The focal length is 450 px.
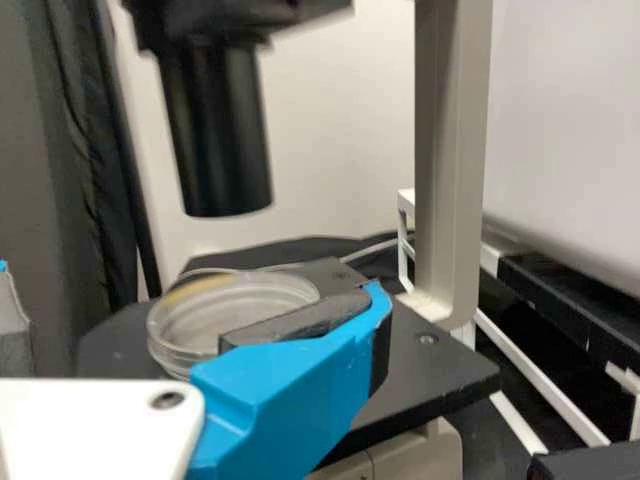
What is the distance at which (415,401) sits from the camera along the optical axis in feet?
0.641

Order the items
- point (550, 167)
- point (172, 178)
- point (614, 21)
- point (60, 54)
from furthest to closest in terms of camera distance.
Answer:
point (172, 178) → point (60, 54) → point (550, 167) → point (614, 21)

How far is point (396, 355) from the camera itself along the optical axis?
0.752 feet

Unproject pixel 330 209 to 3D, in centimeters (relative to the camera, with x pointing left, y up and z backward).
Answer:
(-3.1, 5.8, -96.1)

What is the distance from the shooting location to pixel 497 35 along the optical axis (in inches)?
15.22

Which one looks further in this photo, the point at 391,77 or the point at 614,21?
the point at 391,77

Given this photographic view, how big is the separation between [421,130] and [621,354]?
7.10 inches

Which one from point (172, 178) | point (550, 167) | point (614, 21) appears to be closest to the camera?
point (614, 21)

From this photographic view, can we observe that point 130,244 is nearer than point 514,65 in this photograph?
No

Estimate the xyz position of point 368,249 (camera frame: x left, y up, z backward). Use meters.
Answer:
(-0.096, -0.024, -0.825)

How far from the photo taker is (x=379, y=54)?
887mm

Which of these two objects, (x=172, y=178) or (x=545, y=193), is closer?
(x=545, y=193)

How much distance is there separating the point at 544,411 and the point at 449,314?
223 mm

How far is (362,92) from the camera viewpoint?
0.900 metres

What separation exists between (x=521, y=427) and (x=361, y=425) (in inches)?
12.04

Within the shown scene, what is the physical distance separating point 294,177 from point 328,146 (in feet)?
0.309

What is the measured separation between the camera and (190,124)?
0.191 metres

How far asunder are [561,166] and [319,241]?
2.111 feet

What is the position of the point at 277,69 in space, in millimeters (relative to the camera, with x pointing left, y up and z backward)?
(74, 321, -869)

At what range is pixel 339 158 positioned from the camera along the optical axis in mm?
932

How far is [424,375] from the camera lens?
0.697 feet

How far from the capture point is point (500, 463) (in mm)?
380

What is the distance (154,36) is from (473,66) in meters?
0.173
